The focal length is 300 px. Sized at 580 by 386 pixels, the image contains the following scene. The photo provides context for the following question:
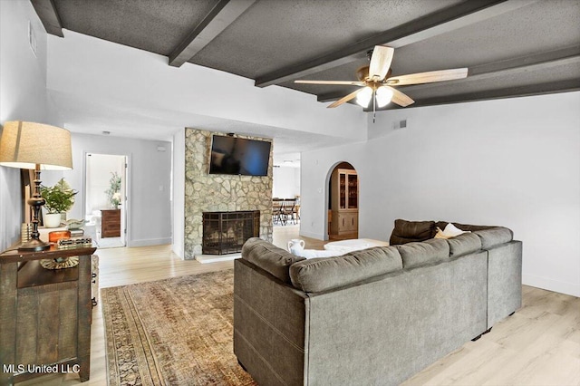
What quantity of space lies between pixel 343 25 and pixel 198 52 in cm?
187

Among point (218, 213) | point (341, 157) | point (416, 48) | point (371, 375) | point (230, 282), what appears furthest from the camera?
point (341, 157)

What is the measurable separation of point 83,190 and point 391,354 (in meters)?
6.35

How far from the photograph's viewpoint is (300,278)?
156 centimetres

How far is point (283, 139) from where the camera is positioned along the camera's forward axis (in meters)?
6.54

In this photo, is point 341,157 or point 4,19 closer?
point 4,19

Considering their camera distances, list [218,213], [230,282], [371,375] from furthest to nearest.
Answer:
[218,213]
[230,282]
[371,375]

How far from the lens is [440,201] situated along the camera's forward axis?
5.34 meters

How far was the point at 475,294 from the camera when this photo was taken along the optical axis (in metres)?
2.52

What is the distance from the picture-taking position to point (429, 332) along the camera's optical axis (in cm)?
210

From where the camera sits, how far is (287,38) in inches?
130

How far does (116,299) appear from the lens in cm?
344

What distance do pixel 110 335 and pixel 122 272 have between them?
2130 mm

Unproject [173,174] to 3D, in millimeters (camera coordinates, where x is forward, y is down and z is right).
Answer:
(6223, -390, -2445)

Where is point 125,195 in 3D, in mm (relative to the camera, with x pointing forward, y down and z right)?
(6391, 49, -3546)

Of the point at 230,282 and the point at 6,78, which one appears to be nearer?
the point at 6,78

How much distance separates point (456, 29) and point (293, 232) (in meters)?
6.95

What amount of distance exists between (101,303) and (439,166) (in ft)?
18.0

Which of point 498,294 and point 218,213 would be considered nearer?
point 498,294

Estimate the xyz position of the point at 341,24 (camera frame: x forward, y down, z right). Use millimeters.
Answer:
(2953, -1675, 510)

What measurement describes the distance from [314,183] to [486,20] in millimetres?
5633

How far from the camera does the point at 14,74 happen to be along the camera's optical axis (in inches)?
82.7

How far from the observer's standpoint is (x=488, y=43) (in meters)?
3.20
